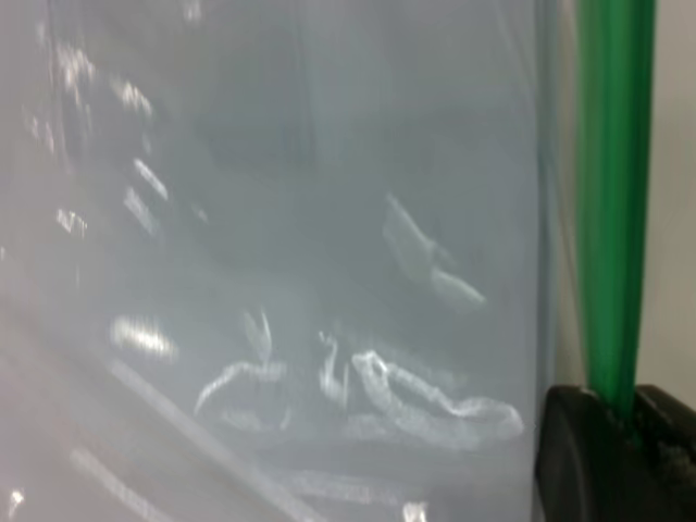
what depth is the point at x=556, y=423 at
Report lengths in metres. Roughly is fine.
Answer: That's 0.12 m.
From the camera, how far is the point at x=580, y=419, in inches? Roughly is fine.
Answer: Depth: 4 in.
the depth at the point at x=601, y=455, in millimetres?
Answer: I'd say 103 mm.
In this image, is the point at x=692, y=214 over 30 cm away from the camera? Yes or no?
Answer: No.
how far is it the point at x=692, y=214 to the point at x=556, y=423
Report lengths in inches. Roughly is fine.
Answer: Looks like 3 in.
